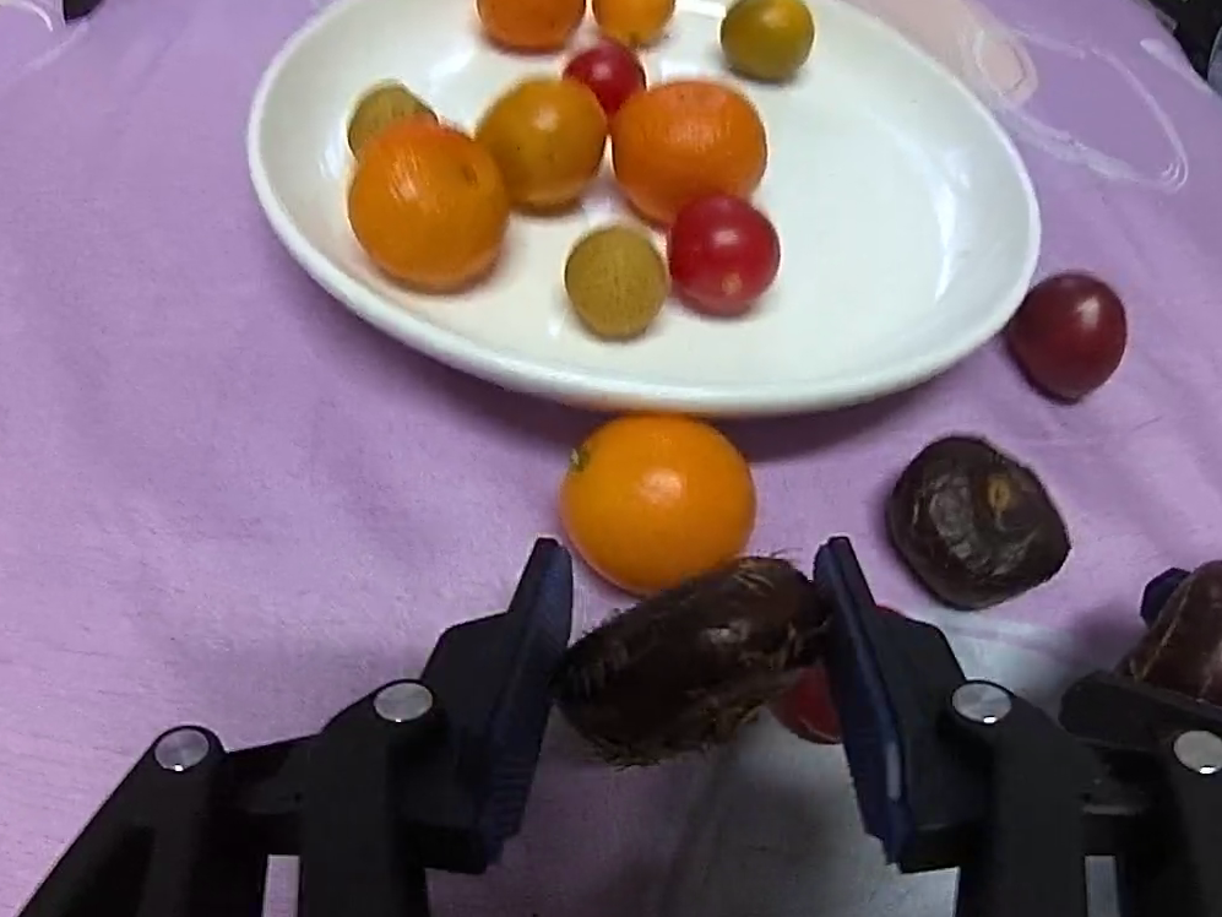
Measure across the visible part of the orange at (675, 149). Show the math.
Physical size: about 4.4 cm
Edge pixels: (614, 170), (760, 121)
Size in pixels = sqrt((760 - 614)^2 + (170 - 121)^2) = 154 px
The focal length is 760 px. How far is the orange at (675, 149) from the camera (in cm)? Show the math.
Depth = focal length * physical size / size in pixels = 760 * 4.4 / 154 = 21.7 cm
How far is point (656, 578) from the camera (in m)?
0.143
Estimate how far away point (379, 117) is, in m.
0.200
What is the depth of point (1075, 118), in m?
0.345
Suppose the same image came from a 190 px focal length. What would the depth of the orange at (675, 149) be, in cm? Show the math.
Depth = focal length * physical size / size in pixels = 190 * 4.4 / 154 = 5.4 cm
